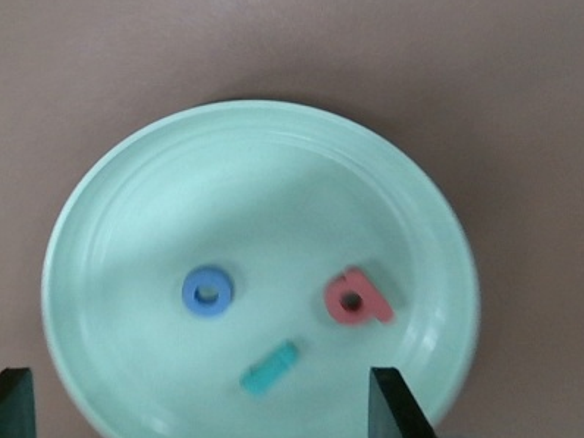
fingertips to the green plate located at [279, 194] ... 11 centimeters.
